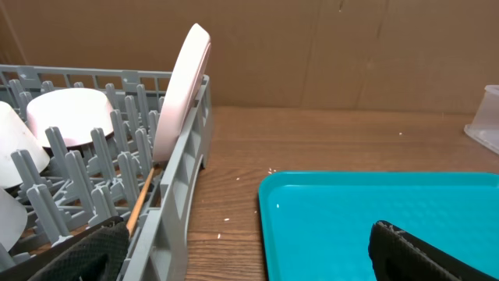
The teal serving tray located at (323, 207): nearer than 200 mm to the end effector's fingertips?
no
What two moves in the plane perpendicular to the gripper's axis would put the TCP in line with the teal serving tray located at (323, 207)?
97 mm right, 154 mm down
